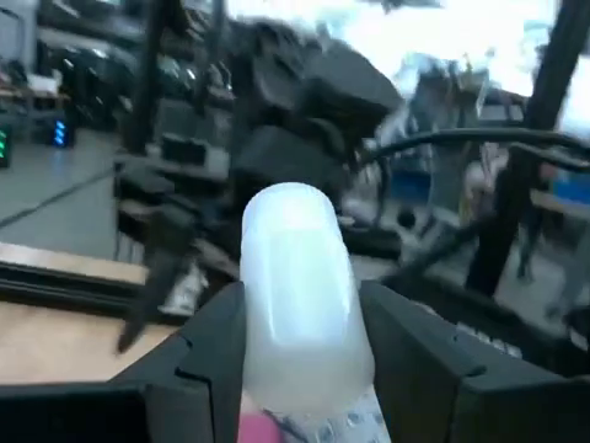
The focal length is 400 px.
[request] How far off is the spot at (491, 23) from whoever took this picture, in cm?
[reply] ~360.1 cm.
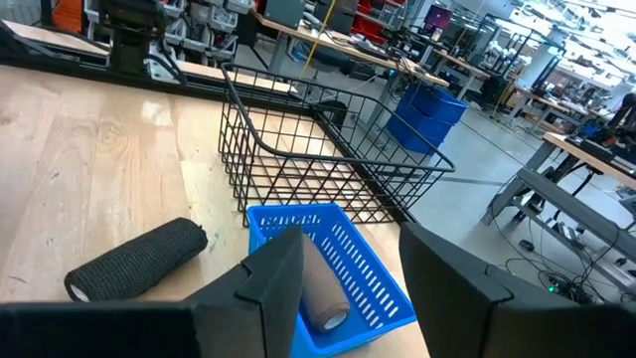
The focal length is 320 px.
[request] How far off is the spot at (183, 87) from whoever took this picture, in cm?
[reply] ~56.9 cm.
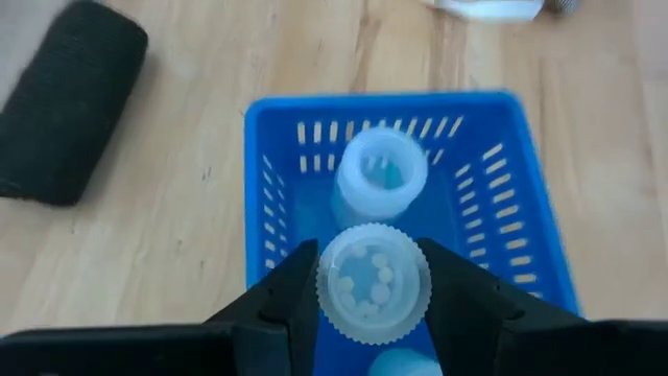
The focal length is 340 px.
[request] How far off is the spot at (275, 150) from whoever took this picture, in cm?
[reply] ~14.7 cm.
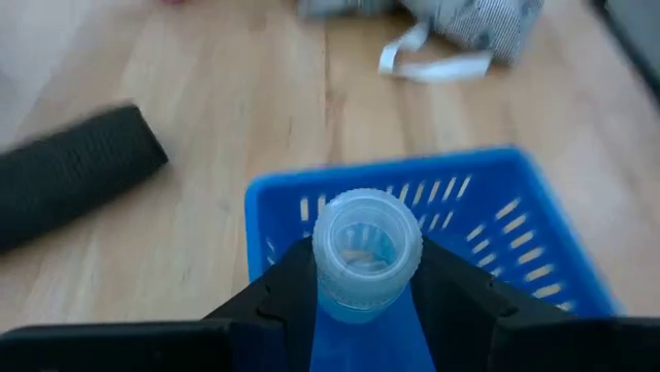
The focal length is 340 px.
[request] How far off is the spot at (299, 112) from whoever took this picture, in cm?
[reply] ~21.3 cm.
